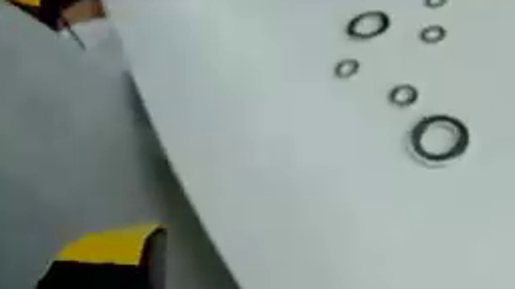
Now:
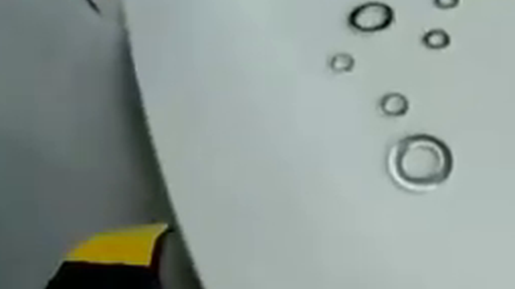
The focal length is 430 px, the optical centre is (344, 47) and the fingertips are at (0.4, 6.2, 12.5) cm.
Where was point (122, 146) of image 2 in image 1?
[140, 172]
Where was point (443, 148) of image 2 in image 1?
[458, 125]
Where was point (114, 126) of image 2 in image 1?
[129, 155]
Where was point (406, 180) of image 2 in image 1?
[426, 157]
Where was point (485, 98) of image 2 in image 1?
[487, 74]
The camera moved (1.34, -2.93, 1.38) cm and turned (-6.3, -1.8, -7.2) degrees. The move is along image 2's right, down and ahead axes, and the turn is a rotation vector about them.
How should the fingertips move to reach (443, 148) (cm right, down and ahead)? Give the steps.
In image 1: (458, 125)
Lens distortion: small
With the camera's turn undone = (458, 125) rotated by (6.3, 1.8, 7.2) degrees = (463, 92)
Parallax in y = 92 − 148 = -56 px
Pixels from centre = 92 − 47 = 45 px
Depth = (focal length × move down − pixels from centre × move ahead) / parallax = (430 × (-2.93) − 45 × 1.38) / (-56) = (-1259.9 − 62.1) / (-56) = -1322 / (-56) = 23.6 cm
Right of the camera ≈ 5.6 cm
Down from the camera ≈ 5.8 cm
From the fingertips = (right, down, depth) − fingertips = (5.6, 5.8, 23.6) − (0.4, 6.2, 12.5) = (5.2, -0.4, 11.1) cm
Between the fingers? no
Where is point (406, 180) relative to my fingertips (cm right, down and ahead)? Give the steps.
In image 1: (426, 157)
Lens distortion: small
With the camera's turn undone = (426, 157) rotated by (6.3, 1.8, 7.2) degrees = (427, 118)
Parallax in y = 118 − 180 = -62 px
Pixels from centre = 118 − 47 = 71 px
Depth = (focal length × move down − pixels from centre × move ahead) / parallax = (430 × (-2.93) − 71 × 1.38) / (-62) = (-1259.9 − 97.98) / (-62) = -1357.88 / (-62) = 21.9 cm
Right of the camera ≈ 3.3 cm
Down from the camera ≈ 7.1 cm
From the fingertips = (right, down, depth) − fingertips = (3.3, 7.1, 21.9) − (0.4, 6.2, 12.5) = (2.9, 0.9, 9.4) cm
Between the fingers? no
